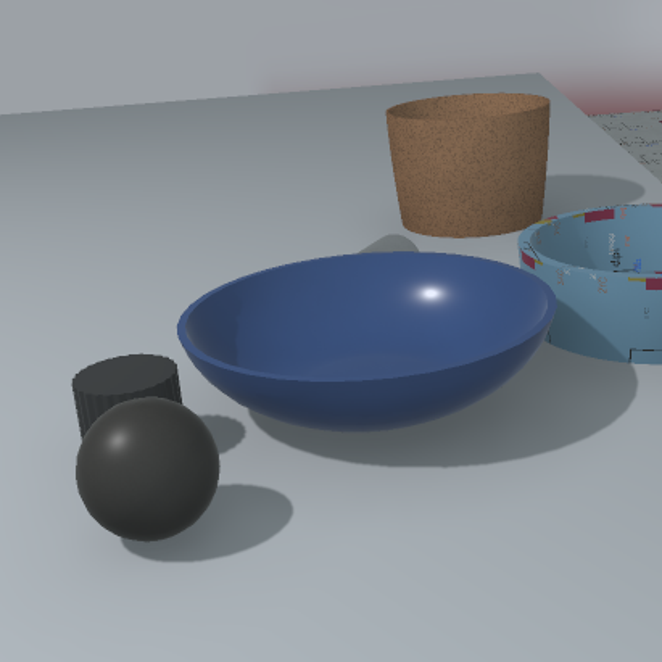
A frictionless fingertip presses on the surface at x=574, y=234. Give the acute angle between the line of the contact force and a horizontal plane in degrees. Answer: 5
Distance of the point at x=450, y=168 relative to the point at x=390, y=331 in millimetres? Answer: 160
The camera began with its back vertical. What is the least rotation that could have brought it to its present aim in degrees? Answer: 20
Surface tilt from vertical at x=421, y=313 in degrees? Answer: 49
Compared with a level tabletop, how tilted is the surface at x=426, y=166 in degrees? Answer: 86
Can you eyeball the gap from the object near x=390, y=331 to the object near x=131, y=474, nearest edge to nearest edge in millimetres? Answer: 22
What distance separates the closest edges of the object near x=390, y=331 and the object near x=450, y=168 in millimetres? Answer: 134
